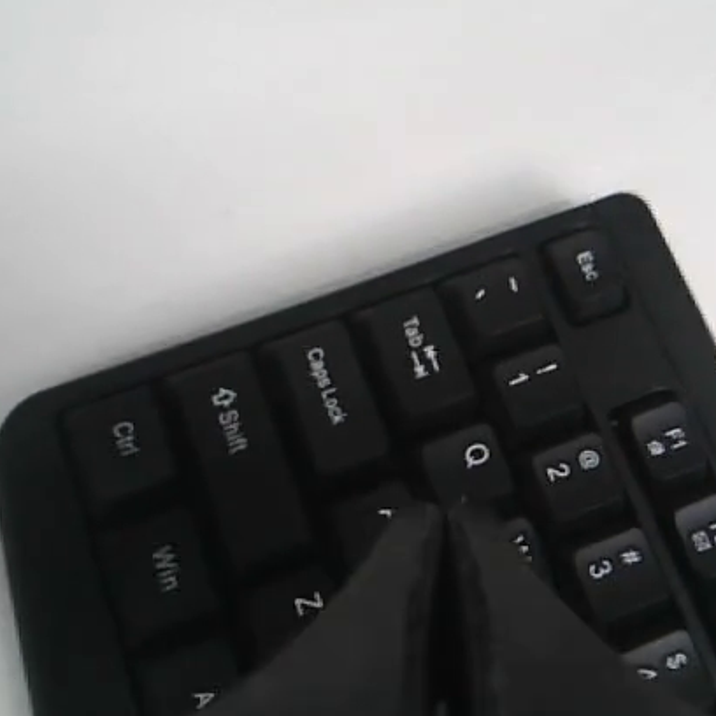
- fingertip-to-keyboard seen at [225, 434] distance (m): 0.06
